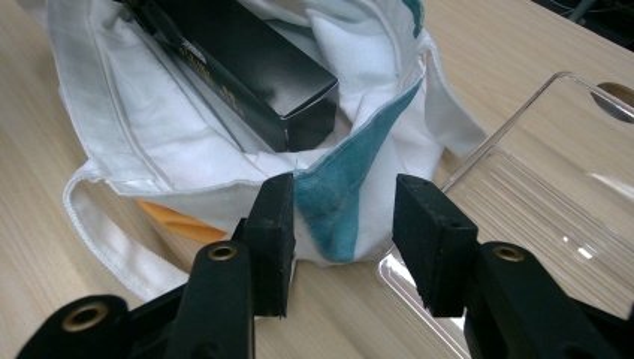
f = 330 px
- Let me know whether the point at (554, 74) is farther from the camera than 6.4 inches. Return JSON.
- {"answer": true}
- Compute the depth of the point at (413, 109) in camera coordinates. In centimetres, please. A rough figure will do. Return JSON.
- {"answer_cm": 21}
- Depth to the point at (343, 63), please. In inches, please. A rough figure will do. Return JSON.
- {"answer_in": 9}
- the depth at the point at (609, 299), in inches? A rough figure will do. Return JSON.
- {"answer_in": 8}
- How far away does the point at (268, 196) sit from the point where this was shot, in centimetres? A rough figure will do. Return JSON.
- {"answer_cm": 8}
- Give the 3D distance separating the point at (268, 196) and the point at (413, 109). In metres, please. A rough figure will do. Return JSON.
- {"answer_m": 0.16}
